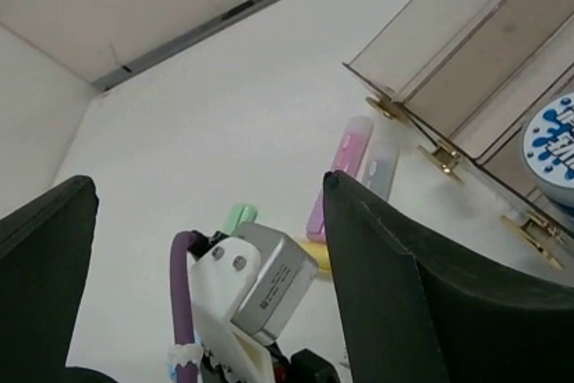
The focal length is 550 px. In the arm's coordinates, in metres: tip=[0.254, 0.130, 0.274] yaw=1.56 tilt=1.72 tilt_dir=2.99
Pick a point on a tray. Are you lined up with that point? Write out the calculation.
Tray: at (532, 11)
Going straight down, the gripper lands: below the image
Offset right in the image ~ 0.108 m
Offset up in the image ~ 0.242 m
Image right, in the arm's axes = (cos(yaw), sin(yaw)) = (cos(1.56), sin(1.56)) = (0.011, 1.000)
Image up, in the arm's axes = (-sin(yaw), cos(yaw)) = (-1.000, 0.011)
Move = offset right * image right + offset up * image up = 0.108 * (0.011, 1.000) + 0.242 * (-1.000, 0.011) = (-0.241, 0.111) m
New position = tip + move = (0.254, 0.130) + (-0.241, 0.111) = (0.013, 0.241) m
Length of the move = sqrt((-0.241)**2 + 0.111**2) = 0.265 m
Lined up (within 0.02 m)? 0.265 >= 0.02, so no
